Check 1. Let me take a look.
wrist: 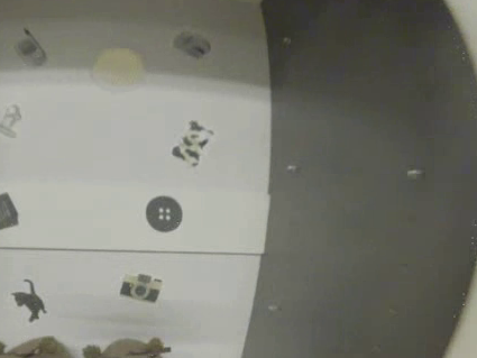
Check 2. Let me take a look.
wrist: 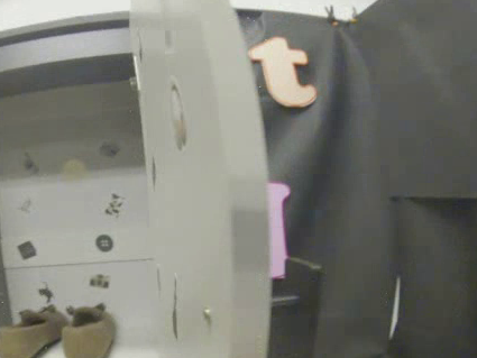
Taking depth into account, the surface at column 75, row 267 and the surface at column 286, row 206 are 64.3 centimeters apart.
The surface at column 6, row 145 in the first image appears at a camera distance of 31.6 centimeters.
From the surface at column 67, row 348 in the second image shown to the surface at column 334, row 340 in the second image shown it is 91.0 centimeters.
